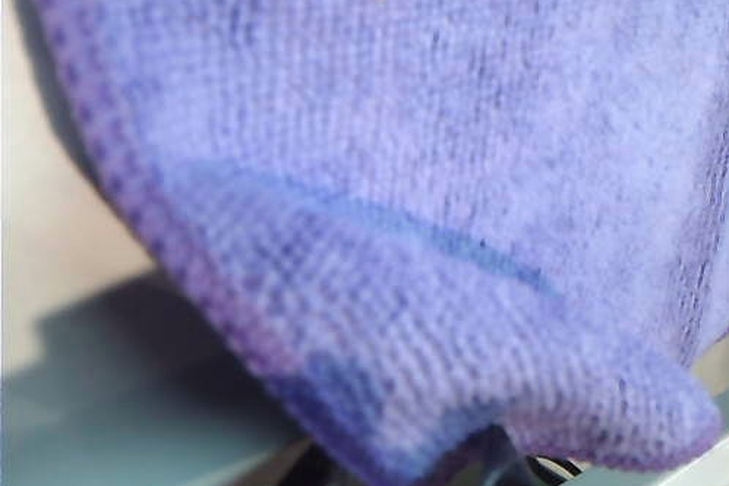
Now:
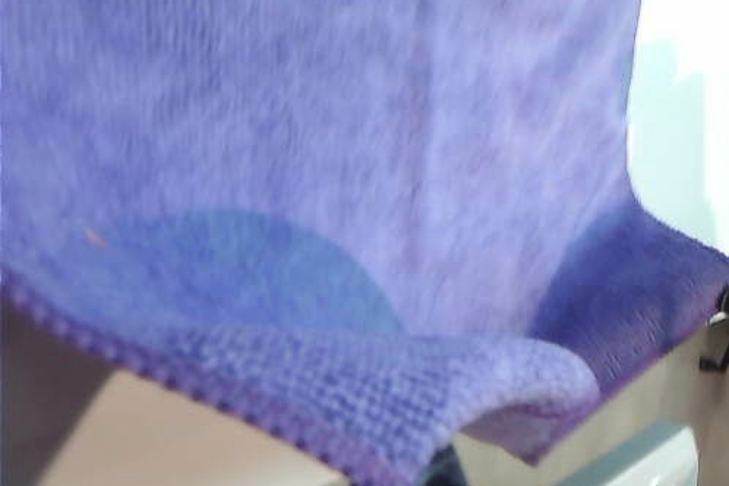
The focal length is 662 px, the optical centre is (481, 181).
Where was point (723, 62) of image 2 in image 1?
out of view
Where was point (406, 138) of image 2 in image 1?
out of view
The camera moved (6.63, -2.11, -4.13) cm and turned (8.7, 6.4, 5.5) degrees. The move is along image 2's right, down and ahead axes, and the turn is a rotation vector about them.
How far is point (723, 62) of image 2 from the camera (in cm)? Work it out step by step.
Same point in image 1: out of view, so can't triangulate
Estimated depth ≈ 42.1 cm
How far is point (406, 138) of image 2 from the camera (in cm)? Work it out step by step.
Same point in image 1: out of view, so can't triangulate
Estimated depth ≈ 20.4 cm
